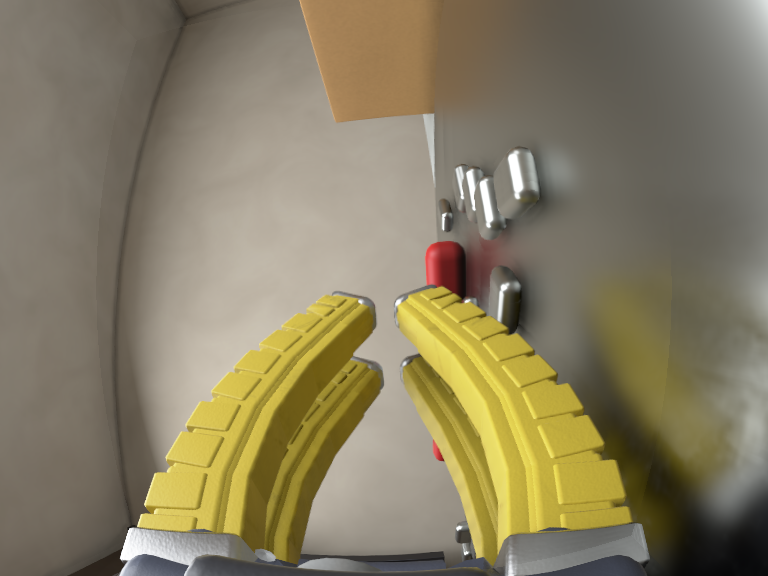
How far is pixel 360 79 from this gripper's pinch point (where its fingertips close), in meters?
0.535

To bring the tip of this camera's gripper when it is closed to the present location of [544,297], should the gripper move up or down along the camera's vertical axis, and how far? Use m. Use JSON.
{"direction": "up", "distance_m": 0.019}

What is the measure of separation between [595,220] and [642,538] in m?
0.067

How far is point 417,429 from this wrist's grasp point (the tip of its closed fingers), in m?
1.381

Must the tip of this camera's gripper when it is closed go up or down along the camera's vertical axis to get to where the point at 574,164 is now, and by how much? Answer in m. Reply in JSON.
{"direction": "up", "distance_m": 0.053}

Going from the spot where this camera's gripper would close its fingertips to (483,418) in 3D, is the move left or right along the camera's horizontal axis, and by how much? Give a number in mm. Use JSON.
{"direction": "right", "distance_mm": 22}

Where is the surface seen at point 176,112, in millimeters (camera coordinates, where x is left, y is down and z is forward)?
(1311, -1109, 1872)

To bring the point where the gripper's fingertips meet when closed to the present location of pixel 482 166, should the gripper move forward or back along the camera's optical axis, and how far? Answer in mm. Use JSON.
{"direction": "forward", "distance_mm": 26}

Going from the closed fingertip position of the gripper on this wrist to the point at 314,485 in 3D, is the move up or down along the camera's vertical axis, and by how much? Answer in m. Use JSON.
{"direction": "down", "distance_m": 0.041}

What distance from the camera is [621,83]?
0.172ft

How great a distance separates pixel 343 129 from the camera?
173.2cm

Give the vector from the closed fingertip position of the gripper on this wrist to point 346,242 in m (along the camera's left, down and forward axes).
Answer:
(0.167, -0.222, 1.451)

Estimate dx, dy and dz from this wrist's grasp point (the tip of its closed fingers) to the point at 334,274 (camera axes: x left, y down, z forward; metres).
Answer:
(0.215, -0.080, 1.422)

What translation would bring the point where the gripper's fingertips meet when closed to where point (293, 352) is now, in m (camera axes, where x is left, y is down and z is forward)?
(0.029, -0.003, -0.040)

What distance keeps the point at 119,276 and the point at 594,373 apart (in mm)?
2178

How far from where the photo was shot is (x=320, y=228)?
161.9cm

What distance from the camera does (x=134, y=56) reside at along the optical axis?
1.620 metres

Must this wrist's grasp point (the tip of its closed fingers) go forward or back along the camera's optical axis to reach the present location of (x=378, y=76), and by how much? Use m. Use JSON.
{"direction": "forward", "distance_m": 0.386}

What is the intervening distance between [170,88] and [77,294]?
1.515 m

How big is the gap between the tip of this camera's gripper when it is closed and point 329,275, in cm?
144.4
